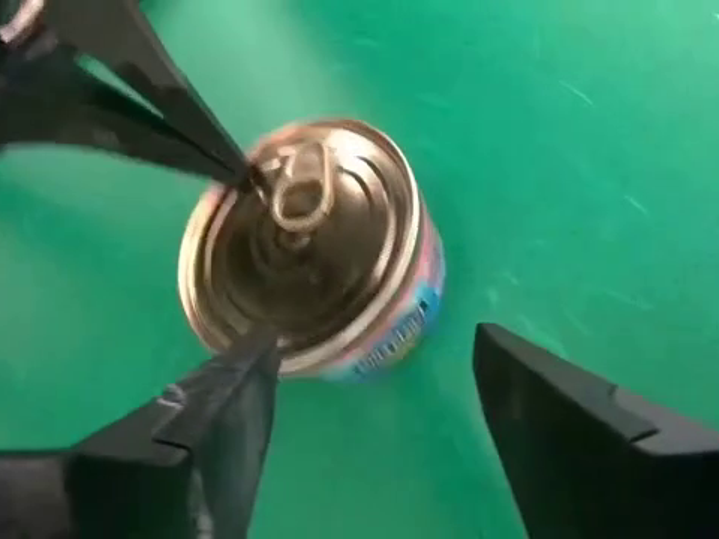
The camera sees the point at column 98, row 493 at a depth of 3.7 centimeters.
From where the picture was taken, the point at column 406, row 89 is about 20.4 centimeters away.
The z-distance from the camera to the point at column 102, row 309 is 23.1 centimeters.
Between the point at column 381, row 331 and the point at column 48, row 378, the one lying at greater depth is the point at column 48, row 378.
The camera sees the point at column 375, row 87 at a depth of 21.1 centimeters.
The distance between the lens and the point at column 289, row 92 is 23.2 centimeters.
